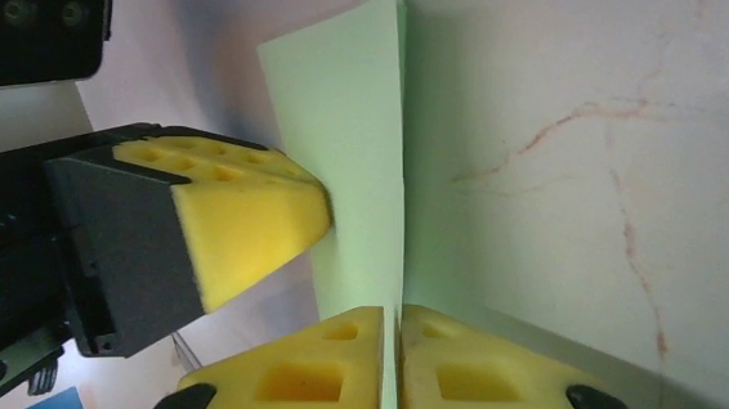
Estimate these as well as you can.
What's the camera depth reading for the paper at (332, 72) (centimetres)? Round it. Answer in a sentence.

From the lens, the paper at (332, 72) is about 12 cm away.

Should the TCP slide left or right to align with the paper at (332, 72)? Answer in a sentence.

From the hand's current position, the paper at (332, 72) is to the left.

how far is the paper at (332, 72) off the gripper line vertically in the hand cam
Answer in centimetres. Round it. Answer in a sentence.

Aligning the fingers with the paper at (332, 72), as seen in the wrist camera, takes a vertical move of 3 cm up.

